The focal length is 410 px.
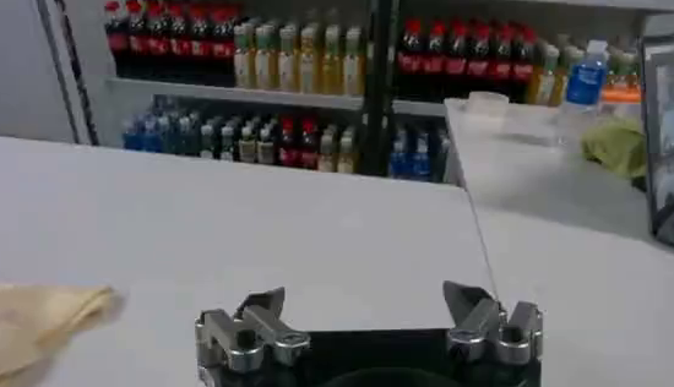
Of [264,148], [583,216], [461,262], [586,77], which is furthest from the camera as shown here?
[264,148]

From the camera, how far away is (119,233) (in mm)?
475

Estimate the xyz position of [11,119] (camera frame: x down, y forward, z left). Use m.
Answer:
(-0.391, 2.239, 1.726)

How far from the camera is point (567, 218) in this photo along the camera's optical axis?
552mm

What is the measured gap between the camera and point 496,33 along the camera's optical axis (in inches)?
50.06

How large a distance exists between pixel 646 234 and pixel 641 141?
285 millimetres

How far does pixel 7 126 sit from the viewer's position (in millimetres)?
2263

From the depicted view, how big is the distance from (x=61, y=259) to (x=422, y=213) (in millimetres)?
419

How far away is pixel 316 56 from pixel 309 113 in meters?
0.269

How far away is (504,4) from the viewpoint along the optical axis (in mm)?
1431

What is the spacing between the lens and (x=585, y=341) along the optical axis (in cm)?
34.7

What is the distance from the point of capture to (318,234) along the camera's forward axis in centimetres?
48.7

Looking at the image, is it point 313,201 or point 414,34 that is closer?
point 313,201

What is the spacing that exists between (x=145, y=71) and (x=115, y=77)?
0.101m

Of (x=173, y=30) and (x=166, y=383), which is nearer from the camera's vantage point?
(x=166, y=383)

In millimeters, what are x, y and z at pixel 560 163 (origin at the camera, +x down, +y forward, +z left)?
(-56, 740, -419)

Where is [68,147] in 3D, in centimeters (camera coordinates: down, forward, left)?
(-7.6, 69.7, 44.8)

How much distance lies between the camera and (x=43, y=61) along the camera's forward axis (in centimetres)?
208.3

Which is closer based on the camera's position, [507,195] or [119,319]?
[119,319]

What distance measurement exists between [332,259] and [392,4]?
92.3 cm

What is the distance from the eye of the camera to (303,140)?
1.434 meters

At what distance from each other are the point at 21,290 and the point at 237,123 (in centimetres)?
121.6

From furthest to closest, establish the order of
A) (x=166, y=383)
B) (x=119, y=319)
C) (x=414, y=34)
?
1. (x=414, y=34)
2. (x=119, y=319)
3. (x=166, y=383)
